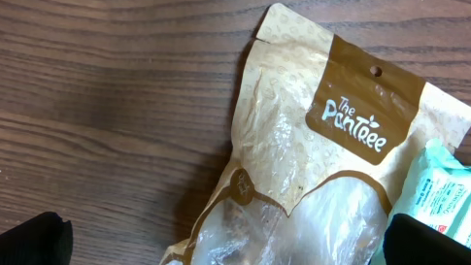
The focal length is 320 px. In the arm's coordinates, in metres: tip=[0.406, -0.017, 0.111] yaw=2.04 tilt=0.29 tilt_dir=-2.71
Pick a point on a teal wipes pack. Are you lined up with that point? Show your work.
Teal wipes pack: pixel (466, 200)
Where the gripper would land: (213, 141)
Gap right in the image: about 0.148 m
Gap up in the image: about -0.026 m
Image right, in the arm's axes = (cos(yaw), sin(yaw)) = (cos(2.04), sin(2.04)) = (-0.452, 0.892)
Image up, in the arm's axes = (-sin(yaw), cos(yaw)) = (-0.892, -0.452)
Move = gap right * image right + gap up * image up = 0.148 * (-0.452, 0.892) + (-0.026) * (-0.892, -0.452) = (-0.044, 0.144) m
New position = tip + move = (0.406, -0.017) + (-0.044, 0.144) = (0.362, 0.127) m
Length of the move = sqrt((-0.044)^2 + 0.144^2) = 0.151 m
Lined up (within 0.02 m)? 0.151 >= 0.02, so no
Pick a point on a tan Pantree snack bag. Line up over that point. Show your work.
Tan Pantree snack bag: pixel (339, 115)
Where the gripper would land: (213, 141)
Gap right in the image: about 0.073 m
Gap up in the image: about 0.022 m
Image right, in the arm's axes = (cos(yaw), sin(yaw)) = (cos(2.04), sin(2.04)) = (-0.452, 0.892)
Image up, in the arm's axes = (-sin(yaw), cos(yaw)) = (-0.892, -0.452)
Move = gap right * image right + gap up * image up = 0.073 * (-0.452, 0.892) + 0.022 * (-0.892, -0.452) = (-0.053, 0.055) m
New position = tip + move = (0.406, -0.017) + (-0.053, 0.055) = (0.353, 0.038) m
Length of the move = sqrt((-0.053)^2 + 0.055^2) = 0.076 m
Lined up already (within 0.02 m)? 0.076 >= 0.02, so no
